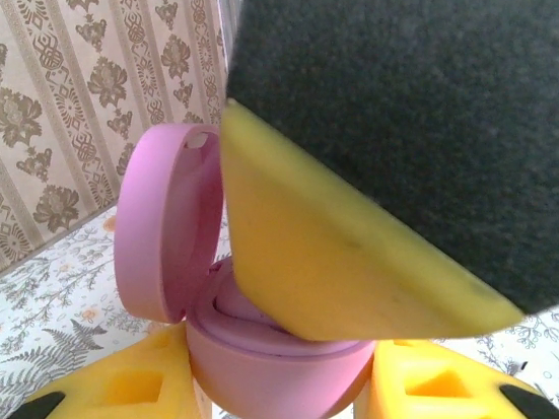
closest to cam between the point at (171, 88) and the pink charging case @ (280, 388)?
the pink charging case @ (280, 388)
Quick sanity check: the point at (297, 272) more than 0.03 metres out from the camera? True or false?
true
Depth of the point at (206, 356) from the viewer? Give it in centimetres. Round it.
7 centimetres
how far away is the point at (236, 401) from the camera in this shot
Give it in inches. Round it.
3 inches
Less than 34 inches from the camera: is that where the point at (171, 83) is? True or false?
true
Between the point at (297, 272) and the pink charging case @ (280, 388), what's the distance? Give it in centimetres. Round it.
3 centimetres
